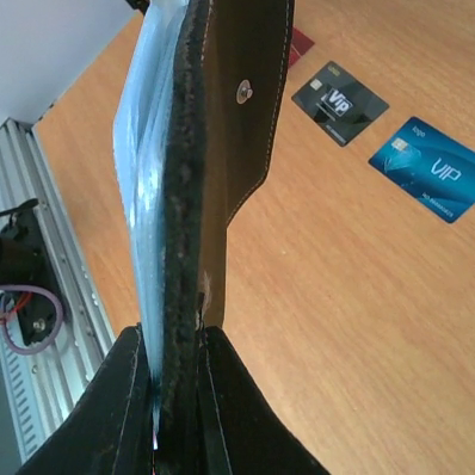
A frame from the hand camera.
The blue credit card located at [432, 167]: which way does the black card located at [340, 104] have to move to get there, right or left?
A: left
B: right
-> B: right
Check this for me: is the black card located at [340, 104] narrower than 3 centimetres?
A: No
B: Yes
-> A: No
